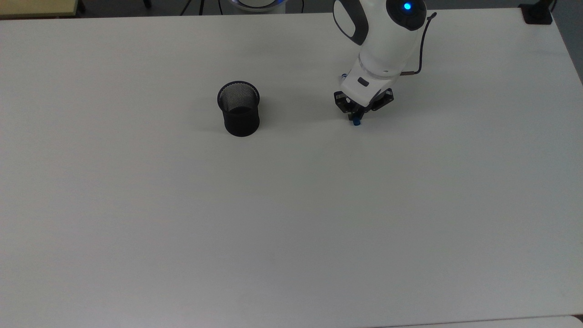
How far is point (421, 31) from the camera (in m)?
0.649
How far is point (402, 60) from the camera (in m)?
0.696
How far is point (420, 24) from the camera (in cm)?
64.0
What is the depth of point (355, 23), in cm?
68.9
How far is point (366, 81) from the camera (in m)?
0.770
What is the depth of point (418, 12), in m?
0.640
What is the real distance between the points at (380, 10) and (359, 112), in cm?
34.1
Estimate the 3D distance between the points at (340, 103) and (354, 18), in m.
0.223
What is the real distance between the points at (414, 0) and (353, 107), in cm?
30.0
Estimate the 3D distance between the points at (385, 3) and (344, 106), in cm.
28.6
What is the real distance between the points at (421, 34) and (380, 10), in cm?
7.6
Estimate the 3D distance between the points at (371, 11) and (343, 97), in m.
0.234
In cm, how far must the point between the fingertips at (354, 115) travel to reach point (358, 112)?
1.4
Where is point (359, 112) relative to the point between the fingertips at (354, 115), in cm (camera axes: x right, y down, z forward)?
0.9, -0.8, -1.0
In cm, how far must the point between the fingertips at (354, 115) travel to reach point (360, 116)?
1.9
